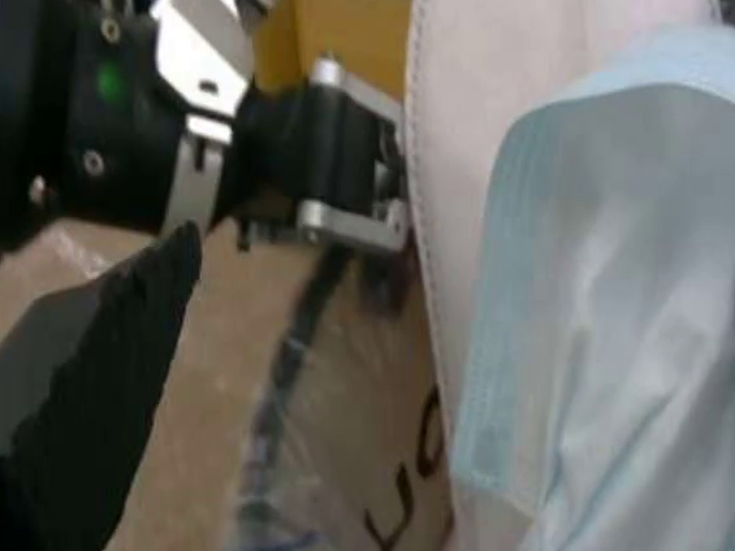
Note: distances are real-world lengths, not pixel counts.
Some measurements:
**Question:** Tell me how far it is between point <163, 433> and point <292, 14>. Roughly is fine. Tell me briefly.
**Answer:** Close to 54 centimeters.

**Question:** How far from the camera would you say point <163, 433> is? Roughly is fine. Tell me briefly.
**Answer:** Point <163, 433> sits about 85 centimeters away.

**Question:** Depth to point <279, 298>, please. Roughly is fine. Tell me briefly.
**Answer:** About 108 centimeters from the camera.

